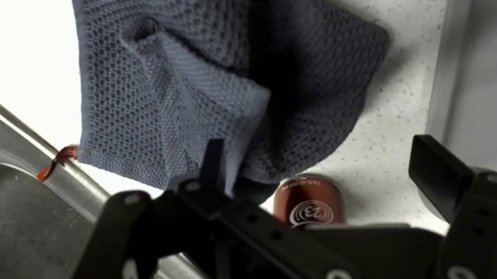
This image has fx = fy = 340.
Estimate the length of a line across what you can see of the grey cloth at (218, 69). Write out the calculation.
Real span ≈ 18.5 cm
Edges: (80, 69), (376, 69)
Apparent span = 376 − 80 = 296 px
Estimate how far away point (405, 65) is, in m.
0.22
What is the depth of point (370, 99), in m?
0.24
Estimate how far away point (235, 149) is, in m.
0.18
